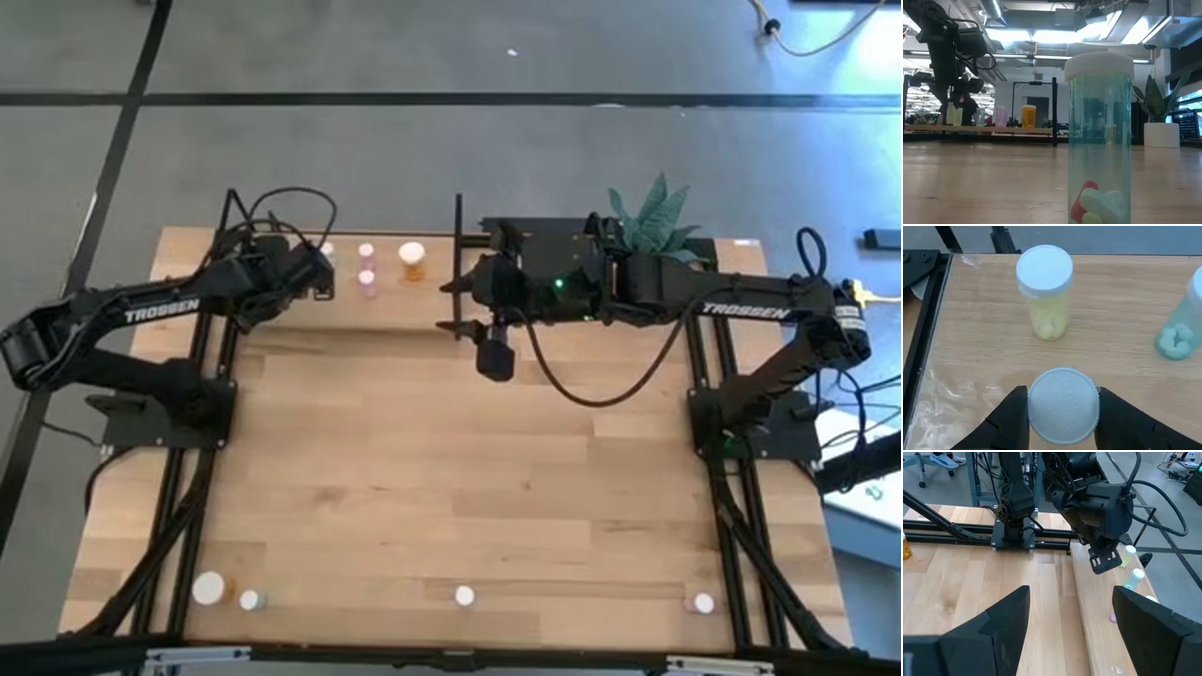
Ranking the shelf @ (x=1120, y=345) and the white-capped bottle @ (x=1062, y=406) by distance from the camera, which comes out farther?
The shelf.
How far into the scene is the surface at (x=981, y=228), counting from the camera?
56.2 inches.
Tell me the distance from the viewpoint to the yellow bottle @ (x=1045, y=283).
5.0 inches.
Ranking the surface at (x=995, y=420) and the surface at (x=994, y=403) by distance from the camera, which comes out farther?
The surface at (x=994, y=403).
How much more remote from the camera is the surface at (x=1079, y=299) than the surface at (x=1190, y=404)?
1.3 inches.
how much deeper in the frame is the surface at (x=1141, y=326) than the surface at (x=947, y=440)
1.1 inches.
